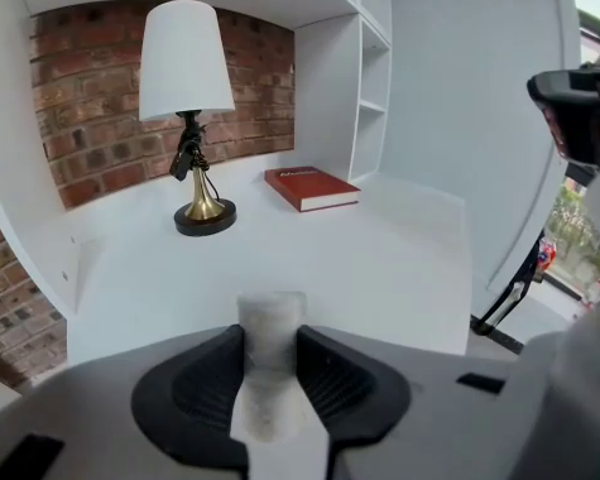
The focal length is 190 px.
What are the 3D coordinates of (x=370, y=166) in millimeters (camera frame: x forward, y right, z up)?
(769, 306, 309)

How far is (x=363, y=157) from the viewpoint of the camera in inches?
30.29

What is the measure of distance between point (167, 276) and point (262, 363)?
0.708 feet

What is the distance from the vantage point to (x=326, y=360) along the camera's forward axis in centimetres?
8.6

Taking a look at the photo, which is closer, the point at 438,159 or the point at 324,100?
the point at 324,100

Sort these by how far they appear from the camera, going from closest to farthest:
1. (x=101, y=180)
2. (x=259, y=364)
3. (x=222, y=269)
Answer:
(x=259, y=364)
(x=222, y=269)
(x=101, y=180)

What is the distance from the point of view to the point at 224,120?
489mm

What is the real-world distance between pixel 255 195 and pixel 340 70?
43.9 cm

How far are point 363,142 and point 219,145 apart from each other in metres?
0.575

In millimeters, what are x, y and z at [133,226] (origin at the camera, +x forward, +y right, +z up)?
(325, -364, 26)

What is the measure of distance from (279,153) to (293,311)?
0.623 meters

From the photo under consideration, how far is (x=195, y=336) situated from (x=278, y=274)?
181mm

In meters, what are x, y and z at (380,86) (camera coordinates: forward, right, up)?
(0.595, 0.330, 0.579)

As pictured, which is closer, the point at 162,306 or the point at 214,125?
the point at 162,306

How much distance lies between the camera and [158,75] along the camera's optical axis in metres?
0.158

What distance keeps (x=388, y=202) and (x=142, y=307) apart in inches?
22.78

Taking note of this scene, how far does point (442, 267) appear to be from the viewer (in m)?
0.300

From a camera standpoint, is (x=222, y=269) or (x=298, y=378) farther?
(x=222, y=269)

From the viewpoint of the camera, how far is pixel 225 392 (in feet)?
0.279

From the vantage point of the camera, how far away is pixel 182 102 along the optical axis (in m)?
0.185

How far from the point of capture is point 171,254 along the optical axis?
0.893 ft

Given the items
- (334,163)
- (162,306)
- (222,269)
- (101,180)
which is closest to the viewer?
(162,306)

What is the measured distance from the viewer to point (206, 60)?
0.597 feet
